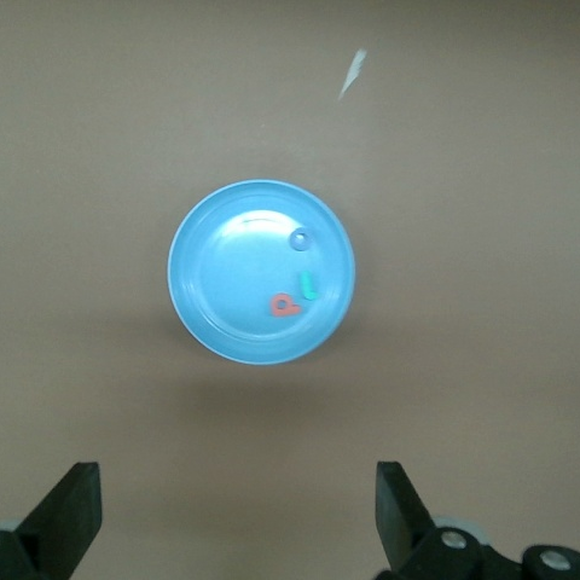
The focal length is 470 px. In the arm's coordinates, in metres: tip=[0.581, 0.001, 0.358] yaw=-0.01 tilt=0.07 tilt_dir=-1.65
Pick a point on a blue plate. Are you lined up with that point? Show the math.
Blue plate: at (261, 259)
Going straight down, the gripper lands at: (262, 300)
Error right in the image ≈ 0.000 m
Error up in the image ≈ 0.045 m
Image right, in the arm's axes = (cos(yaw), sin(yaw)) = (cos(-0.01), sin(-0.01)) = (1.000, -0.010)
Image up, in the arm's axes = (-sin(yaw), cos(yaw)) = (0.010, 1.000)
Move = error right · image right + error up · image up = 0.000 · (1.000, -0.010) + 0.045 · (0.010, 1.000) = (0.000, 0.045) m
New position = tip + move = (0.581, 0.001) + (0.000, 0.045) = (0.581, 0.046) m
Distance to move = √(0.000² + 0.045²) = 0.045 m
Lined up (within 0.02 m)? 0.045 ≥ 0.02, so no
